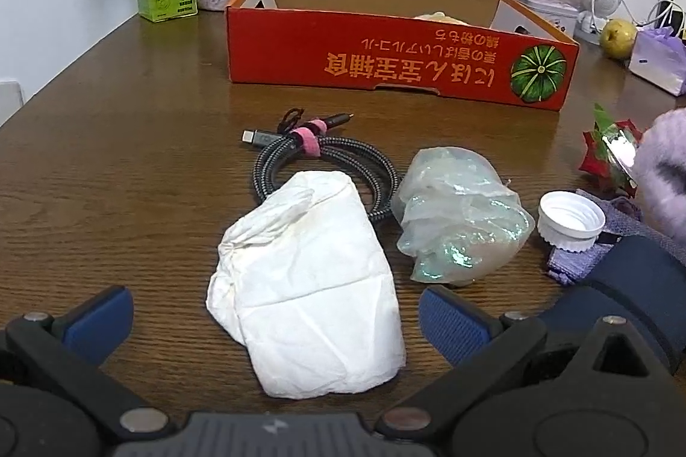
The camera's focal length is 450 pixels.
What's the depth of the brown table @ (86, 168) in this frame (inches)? ~11.5 inches
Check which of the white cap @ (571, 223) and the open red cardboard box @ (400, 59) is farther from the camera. the open red cardboard box
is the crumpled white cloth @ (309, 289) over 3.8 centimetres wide yep
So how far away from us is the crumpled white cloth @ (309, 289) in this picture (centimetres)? ~18.5 centimetres
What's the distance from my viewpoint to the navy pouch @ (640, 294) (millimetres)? ~147 millimetres
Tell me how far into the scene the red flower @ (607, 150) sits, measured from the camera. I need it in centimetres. ~26.0 centimetres
